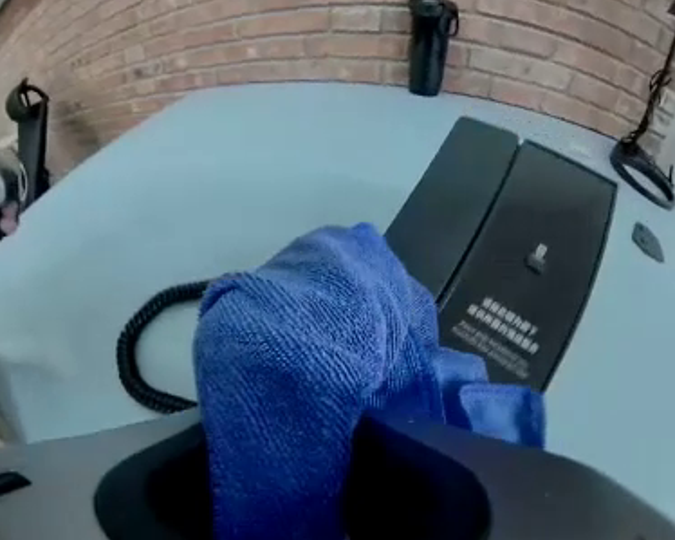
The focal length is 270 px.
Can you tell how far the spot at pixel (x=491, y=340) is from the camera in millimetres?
129 mm

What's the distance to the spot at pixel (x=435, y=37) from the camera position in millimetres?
414 mm

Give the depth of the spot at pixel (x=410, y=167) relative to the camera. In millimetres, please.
322 mm

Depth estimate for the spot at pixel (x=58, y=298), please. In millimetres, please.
192 mm

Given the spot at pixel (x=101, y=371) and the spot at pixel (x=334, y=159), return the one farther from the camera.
the spot at pixel (x=334, y=159)

